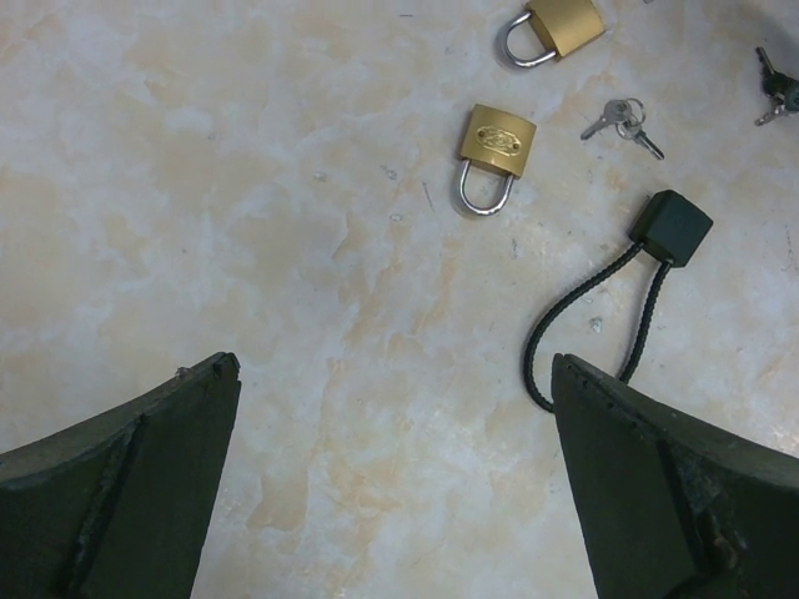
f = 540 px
I need the width of the brass padlock @ (496, 144). Tell me briefly. Answer: About 36 millimetres across.
From the image, estimate how long the brass padlock @ (496, 144) really is. Tell me briefly. Answer: 56 millimetres.
